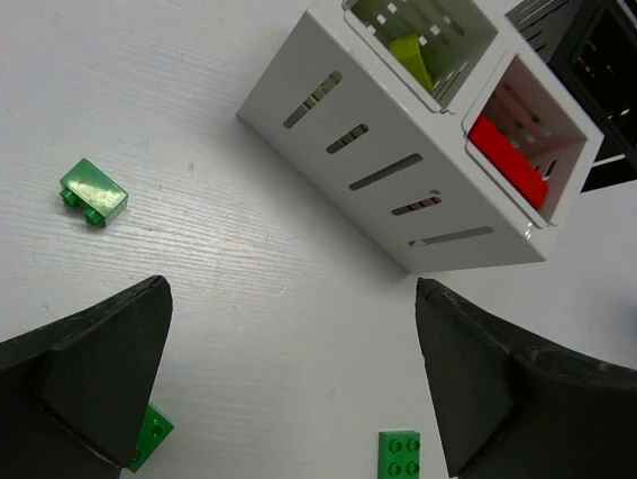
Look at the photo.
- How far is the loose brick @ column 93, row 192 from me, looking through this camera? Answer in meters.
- That's 0.244 m.
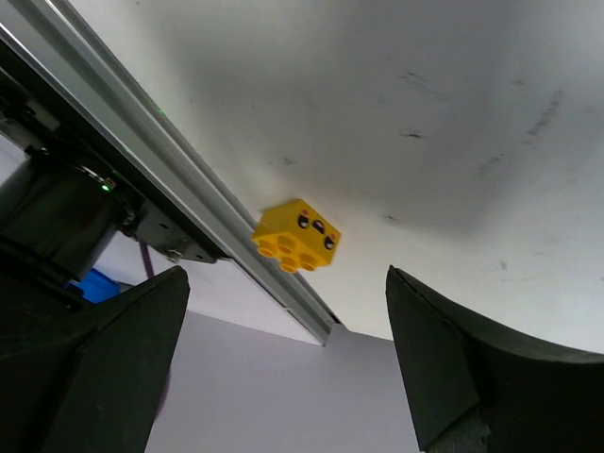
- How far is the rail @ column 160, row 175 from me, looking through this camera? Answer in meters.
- That's 0.210 m.
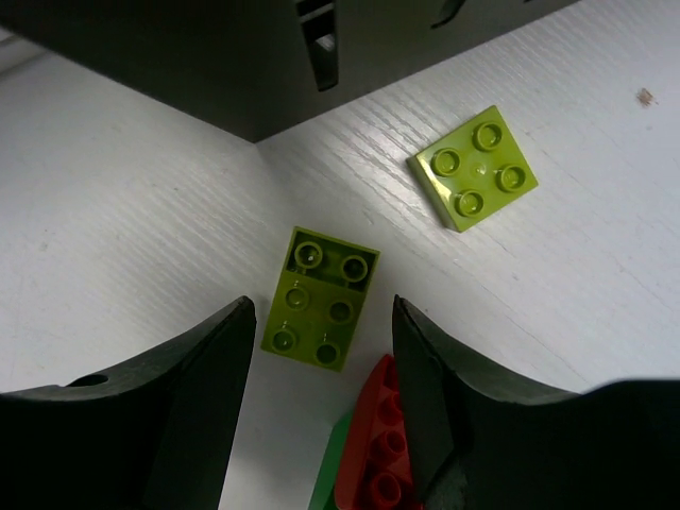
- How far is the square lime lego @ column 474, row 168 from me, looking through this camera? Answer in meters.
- That's 0.140 m.
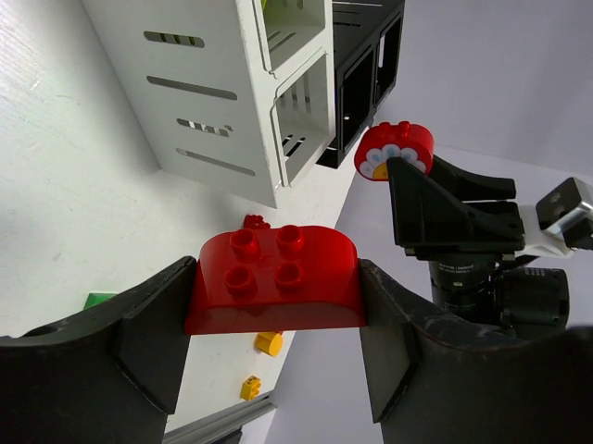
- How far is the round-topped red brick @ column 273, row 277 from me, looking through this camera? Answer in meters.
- That's 0.117 m.
